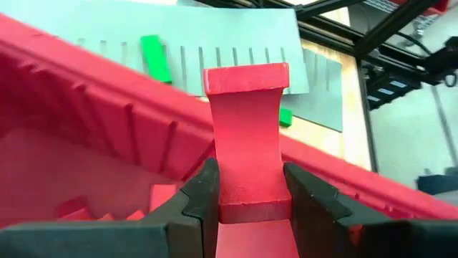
**Determine the length of the small red block @ x=244, y=78. A rough figure will do.**
~3cm

**The small green block @ x=285, y=112 or the small red block @ x=244, y=78, farther from camera?**
the small green block

**Could you work out the distance between the small green block @ x=285, y=112 and the small red block @ x=244, y=78? A rough figure will do.**
~36cm

